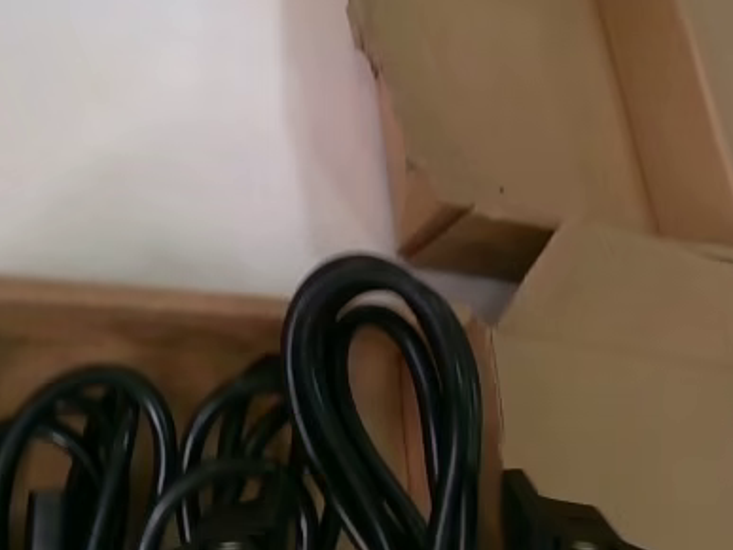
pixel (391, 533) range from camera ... 7.7 inches
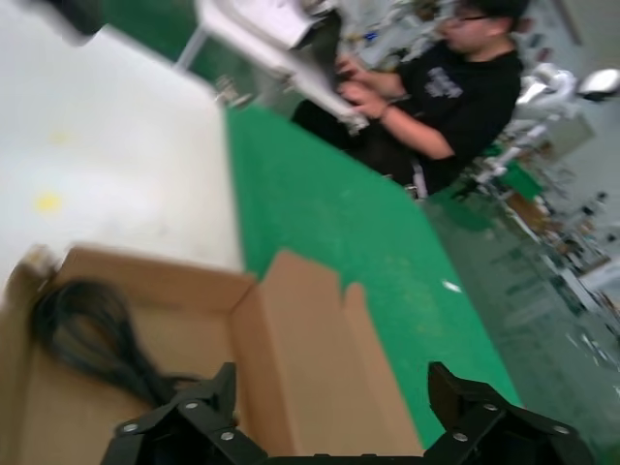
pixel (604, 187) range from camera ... 215.1 inches
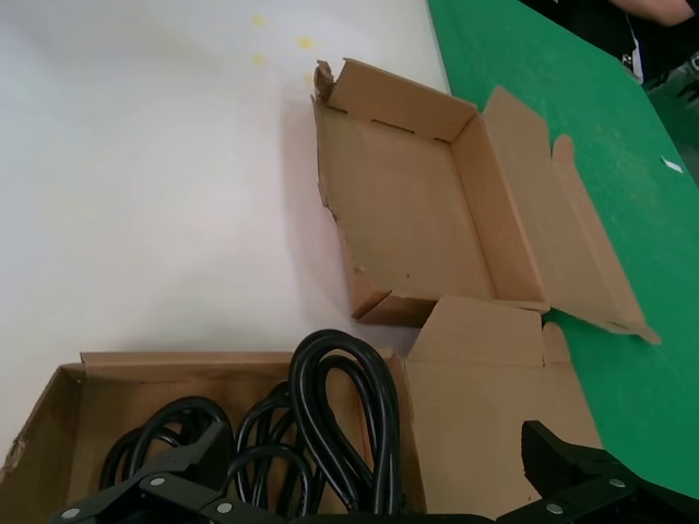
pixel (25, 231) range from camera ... 10.2 inches
